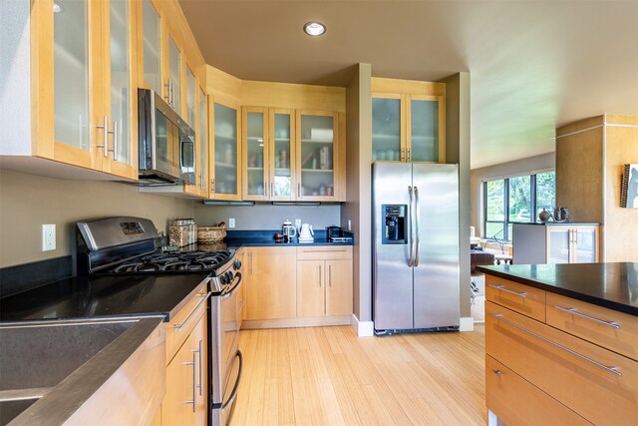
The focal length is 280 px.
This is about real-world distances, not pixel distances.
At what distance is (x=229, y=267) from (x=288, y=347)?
1.10m

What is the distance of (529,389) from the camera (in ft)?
4.29

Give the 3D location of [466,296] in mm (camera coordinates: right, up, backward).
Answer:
(1534, -873, -2963)

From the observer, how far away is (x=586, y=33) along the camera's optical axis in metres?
2.30

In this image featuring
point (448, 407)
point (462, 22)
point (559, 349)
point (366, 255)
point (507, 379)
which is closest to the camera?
point (559, 349)

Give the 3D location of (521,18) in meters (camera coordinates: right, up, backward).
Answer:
(1.51, 1.45, -2.12)

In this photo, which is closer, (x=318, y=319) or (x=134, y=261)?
(x=134, y=261)

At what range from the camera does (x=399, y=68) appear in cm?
287

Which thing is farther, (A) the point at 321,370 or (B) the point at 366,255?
(B) the point at 366,255

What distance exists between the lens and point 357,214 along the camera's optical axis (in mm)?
2867

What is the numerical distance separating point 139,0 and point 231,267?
1.58 m

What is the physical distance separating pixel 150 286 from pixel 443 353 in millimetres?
2382

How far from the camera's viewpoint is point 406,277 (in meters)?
2.81

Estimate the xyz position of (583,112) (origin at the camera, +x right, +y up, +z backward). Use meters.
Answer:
(3.77, 1.43, -4.04)

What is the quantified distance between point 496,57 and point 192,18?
8.73 ft

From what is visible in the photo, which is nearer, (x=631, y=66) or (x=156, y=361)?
(x=156, y=361)

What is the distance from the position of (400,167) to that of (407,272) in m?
1.05

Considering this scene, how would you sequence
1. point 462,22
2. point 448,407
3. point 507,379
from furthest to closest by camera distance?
point 462,22 → point 448,407 → point 507,379

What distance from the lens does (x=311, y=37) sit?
92.1 inches

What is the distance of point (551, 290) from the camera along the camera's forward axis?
1212mm

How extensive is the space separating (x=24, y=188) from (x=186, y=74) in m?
1.47

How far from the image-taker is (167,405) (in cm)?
93

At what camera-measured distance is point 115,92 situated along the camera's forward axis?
3.86 ft
